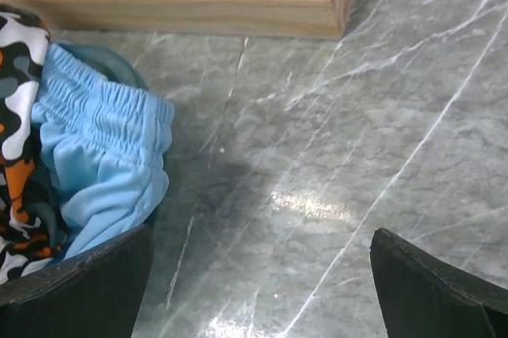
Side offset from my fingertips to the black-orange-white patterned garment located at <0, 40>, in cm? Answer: 19.4 centimeters left
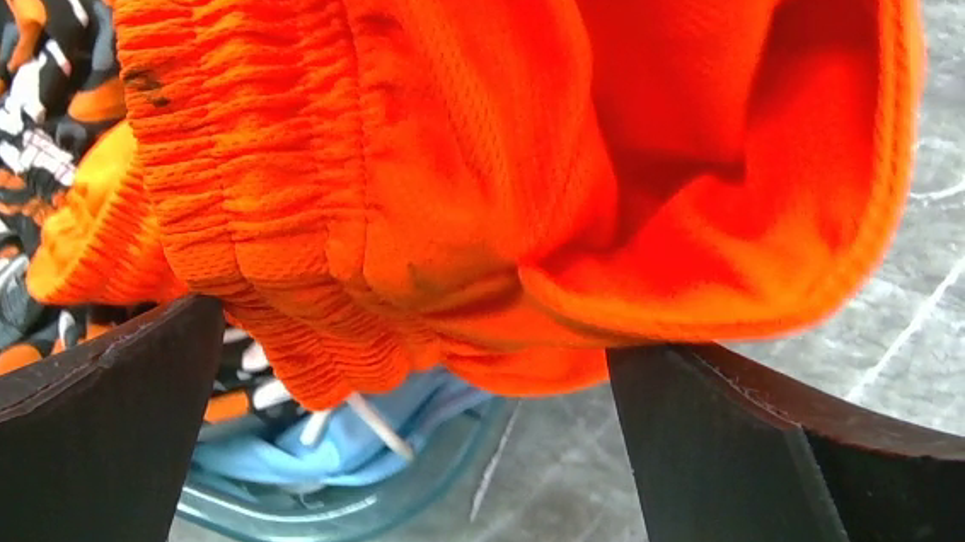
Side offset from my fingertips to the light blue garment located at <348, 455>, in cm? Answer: 3.1 centimeters left
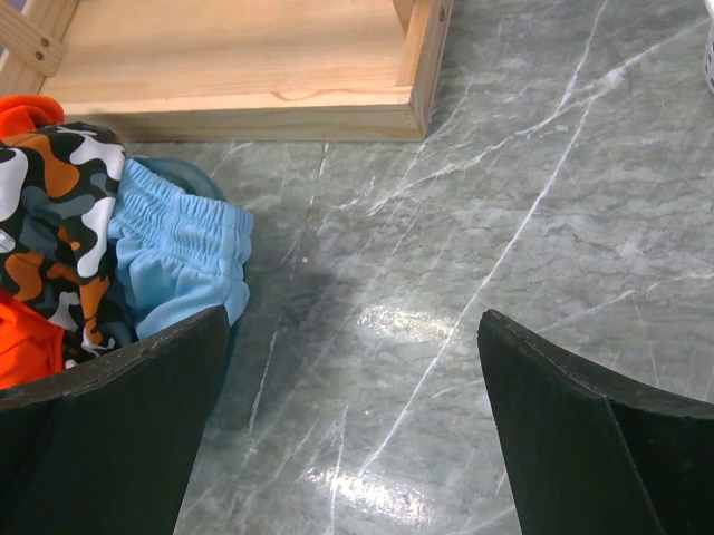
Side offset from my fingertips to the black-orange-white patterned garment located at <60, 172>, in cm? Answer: 21.0 centimeters left
